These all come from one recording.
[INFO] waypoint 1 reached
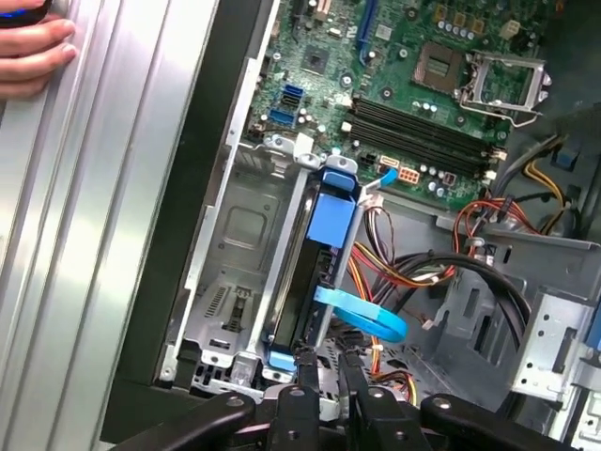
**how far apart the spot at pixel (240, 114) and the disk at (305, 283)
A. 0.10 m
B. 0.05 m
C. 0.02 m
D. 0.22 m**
A.

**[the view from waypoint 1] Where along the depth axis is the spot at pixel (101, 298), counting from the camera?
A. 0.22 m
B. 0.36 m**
B.

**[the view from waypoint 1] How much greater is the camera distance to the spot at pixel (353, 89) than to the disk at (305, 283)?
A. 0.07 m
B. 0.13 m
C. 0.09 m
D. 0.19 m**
B.

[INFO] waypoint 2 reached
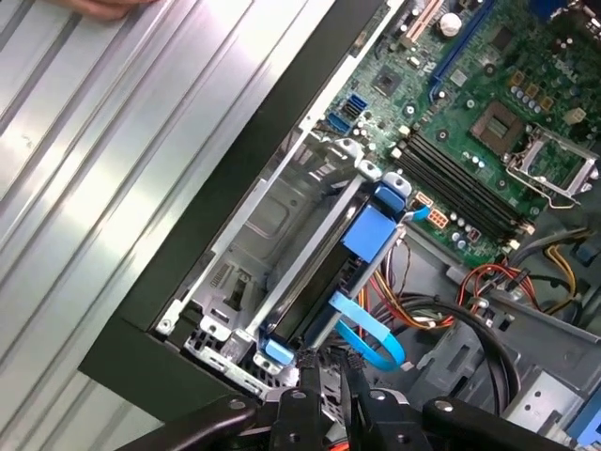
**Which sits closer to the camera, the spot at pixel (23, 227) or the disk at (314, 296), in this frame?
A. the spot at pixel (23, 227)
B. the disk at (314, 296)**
B.

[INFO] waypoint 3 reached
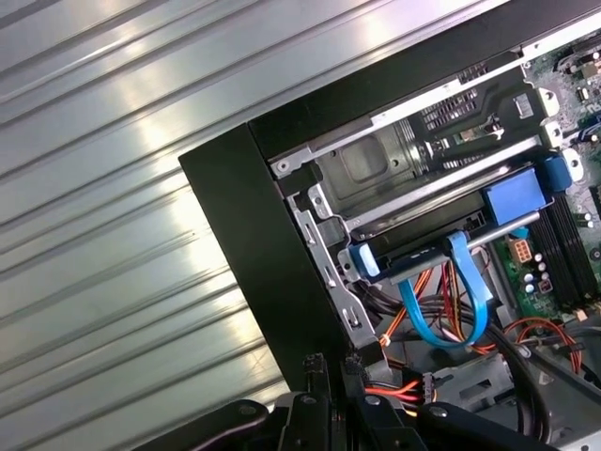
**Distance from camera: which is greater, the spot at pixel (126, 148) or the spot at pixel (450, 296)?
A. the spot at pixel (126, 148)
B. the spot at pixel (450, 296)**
A.

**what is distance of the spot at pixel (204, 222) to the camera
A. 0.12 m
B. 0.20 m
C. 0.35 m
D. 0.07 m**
C.

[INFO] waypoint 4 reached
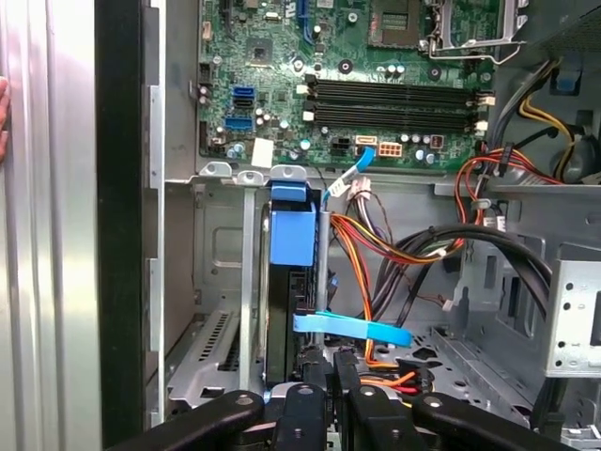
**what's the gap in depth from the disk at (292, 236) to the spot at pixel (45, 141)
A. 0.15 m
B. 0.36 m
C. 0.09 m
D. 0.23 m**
A.

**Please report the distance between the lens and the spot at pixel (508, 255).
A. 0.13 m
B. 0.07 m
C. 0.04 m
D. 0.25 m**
D.

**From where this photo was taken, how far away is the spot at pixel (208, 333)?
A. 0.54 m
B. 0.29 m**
B.

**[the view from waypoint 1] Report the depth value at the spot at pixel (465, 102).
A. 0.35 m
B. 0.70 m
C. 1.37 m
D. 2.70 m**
A.

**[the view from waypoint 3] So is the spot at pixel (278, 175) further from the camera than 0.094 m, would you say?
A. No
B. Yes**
B.

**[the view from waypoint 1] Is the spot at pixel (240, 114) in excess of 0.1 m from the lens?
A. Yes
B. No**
A.

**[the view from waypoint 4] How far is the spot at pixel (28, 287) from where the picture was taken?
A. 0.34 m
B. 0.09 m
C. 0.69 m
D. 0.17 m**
A.

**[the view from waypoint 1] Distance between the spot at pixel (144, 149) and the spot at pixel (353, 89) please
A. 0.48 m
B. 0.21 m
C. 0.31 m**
B.

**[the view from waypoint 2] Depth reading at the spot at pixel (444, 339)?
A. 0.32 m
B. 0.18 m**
A.

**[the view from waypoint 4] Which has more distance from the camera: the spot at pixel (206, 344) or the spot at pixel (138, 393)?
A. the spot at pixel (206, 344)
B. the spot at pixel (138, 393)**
A.

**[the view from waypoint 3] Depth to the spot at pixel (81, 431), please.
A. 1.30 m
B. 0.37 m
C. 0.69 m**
B.

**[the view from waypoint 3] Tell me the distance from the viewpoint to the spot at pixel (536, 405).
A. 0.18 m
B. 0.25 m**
B.

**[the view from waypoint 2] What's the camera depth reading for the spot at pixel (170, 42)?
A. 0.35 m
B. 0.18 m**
A.

